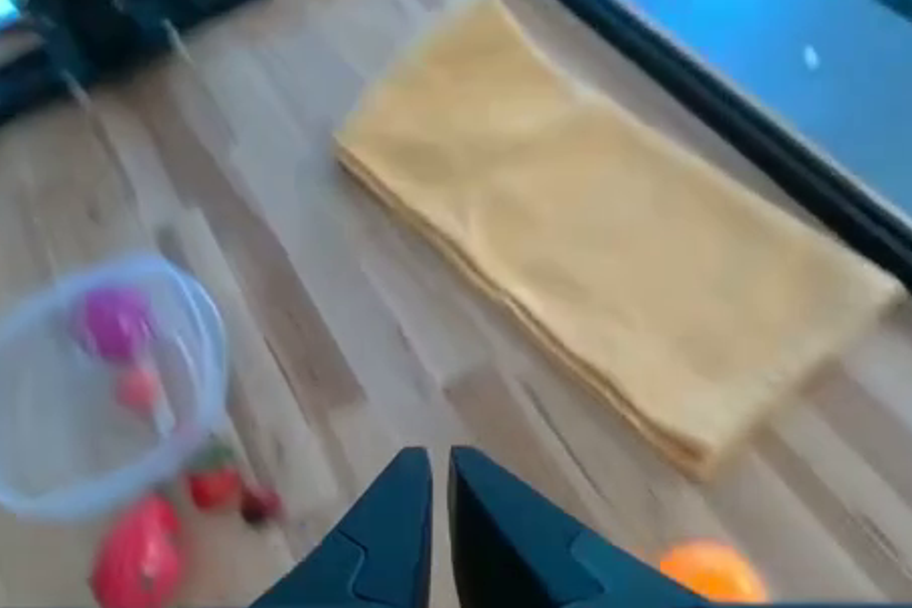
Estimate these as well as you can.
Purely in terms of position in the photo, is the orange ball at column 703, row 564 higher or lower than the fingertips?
lower
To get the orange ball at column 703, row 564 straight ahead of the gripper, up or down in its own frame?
down
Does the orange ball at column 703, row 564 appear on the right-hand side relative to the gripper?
yes
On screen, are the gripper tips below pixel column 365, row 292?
yes
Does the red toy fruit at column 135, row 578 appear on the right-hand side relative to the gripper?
no
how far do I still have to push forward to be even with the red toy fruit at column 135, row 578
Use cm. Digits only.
20.8
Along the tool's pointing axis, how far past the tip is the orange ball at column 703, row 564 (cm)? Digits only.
18.2
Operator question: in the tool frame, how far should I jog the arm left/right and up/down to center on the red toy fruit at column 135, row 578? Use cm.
14.7 to the left, 18.8 down
